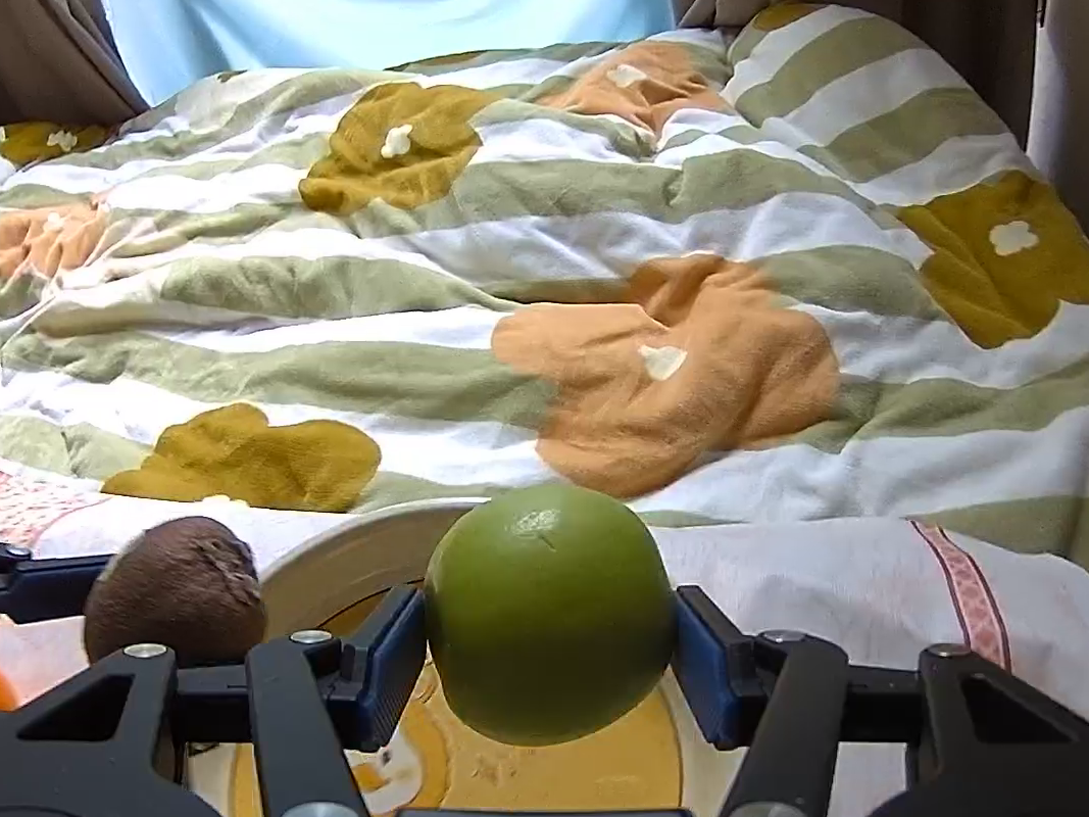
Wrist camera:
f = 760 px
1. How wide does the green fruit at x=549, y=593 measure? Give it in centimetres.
4.3
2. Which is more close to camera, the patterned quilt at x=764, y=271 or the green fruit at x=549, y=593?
green fruit
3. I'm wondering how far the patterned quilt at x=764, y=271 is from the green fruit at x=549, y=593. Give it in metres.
0.583
